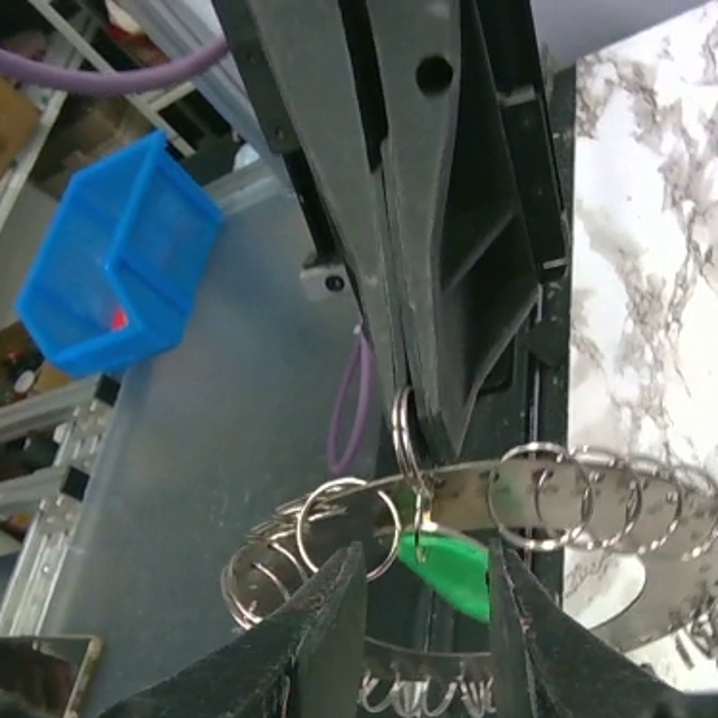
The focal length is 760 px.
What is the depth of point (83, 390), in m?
0.838
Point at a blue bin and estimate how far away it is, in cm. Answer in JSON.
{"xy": [127, 283], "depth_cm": 75.4}
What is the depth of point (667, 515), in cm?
15.6
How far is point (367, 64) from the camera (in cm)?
16.6
